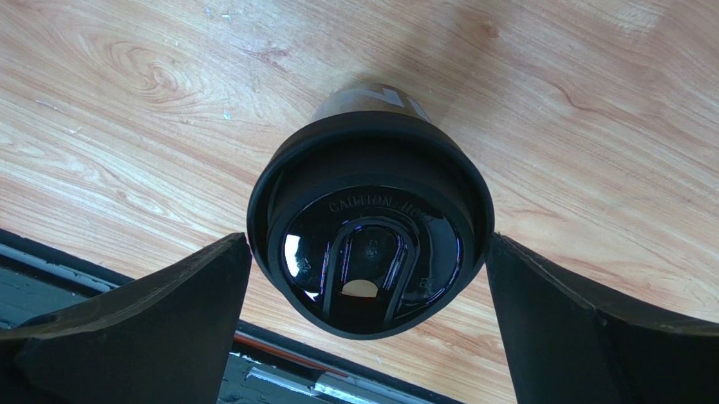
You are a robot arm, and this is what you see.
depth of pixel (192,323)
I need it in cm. About 10.3 centimeters.
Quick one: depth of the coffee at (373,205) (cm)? About 12.7 centimeters.
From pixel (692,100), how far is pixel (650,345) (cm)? About 20.4 centimeters.
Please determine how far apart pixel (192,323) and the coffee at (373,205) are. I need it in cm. About 5.9 centimeters.
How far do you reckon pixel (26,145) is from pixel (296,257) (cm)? About 23.8 centimeters.
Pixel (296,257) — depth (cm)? About 13.7 centimeters.
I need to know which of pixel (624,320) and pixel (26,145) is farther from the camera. Pixel (26,145).
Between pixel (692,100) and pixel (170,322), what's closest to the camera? Pixel (170,322).
